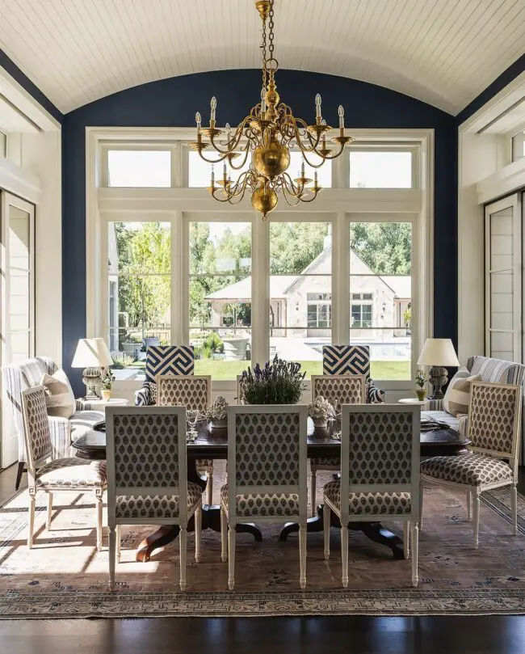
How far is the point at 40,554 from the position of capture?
382 cm

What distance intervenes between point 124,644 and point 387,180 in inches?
224

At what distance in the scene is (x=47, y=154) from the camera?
262 inches

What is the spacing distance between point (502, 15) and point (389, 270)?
297 cm

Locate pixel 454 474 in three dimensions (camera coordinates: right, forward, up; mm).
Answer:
(1218, 3973, -933)

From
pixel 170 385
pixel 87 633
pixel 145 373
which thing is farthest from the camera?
pixel 145 373

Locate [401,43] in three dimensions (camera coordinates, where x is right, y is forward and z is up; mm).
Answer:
(1294, 5812, 2633)

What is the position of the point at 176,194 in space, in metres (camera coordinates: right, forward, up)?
(-0.96, 6.95, 1.47)

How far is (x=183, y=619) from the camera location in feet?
9.88

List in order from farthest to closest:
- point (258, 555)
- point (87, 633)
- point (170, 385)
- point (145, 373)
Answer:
point (145, 373), point (170, 385), point (258, 555), point (87, 633)

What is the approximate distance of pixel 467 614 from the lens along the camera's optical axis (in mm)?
3053

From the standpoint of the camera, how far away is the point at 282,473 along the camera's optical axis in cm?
328

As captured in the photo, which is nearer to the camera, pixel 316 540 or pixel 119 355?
pixel 316 540

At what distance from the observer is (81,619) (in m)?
3.01

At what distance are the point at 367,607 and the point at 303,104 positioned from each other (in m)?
5.35

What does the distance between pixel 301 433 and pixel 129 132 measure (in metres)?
4.80

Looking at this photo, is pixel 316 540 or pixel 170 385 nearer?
pixel 316 540

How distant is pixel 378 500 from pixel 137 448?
1.31 meters

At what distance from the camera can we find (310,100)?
22.5 ft

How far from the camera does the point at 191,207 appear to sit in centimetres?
698

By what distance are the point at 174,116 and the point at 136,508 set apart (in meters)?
4.82

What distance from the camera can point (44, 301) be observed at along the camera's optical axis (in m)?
6.70

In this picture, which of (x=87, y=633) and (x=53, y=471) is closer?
(x=87, y=633)
